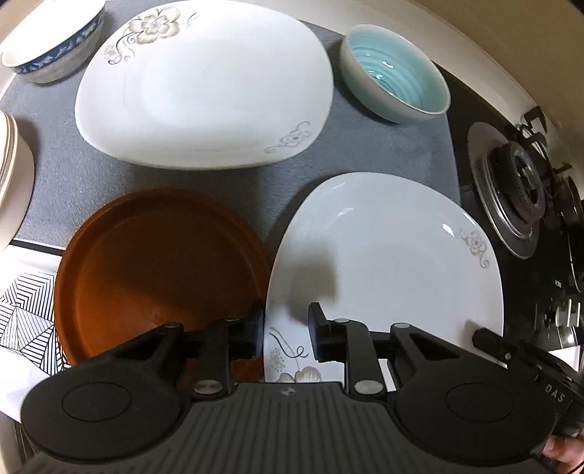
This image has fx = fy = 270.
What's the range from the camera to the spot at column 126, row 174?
approximately 157mm
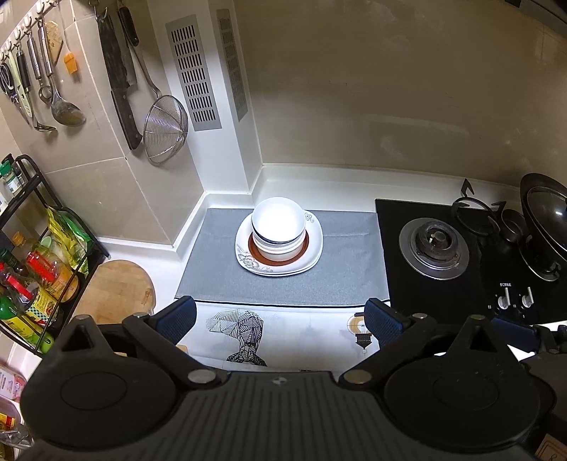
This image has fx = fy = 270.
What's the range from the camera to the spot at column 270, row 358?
approximately 477mm
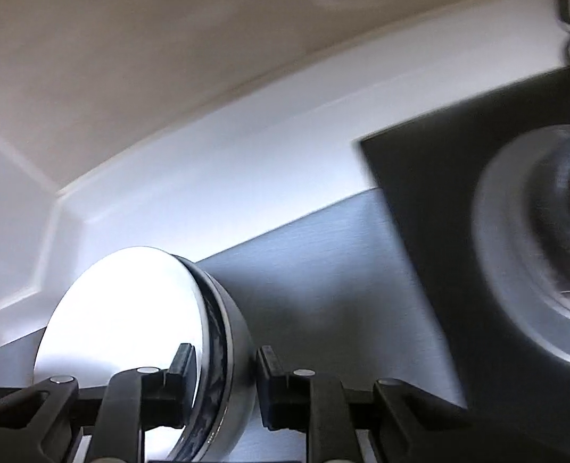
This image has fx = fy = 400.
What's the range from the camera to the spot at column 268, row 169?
approximately 391mm
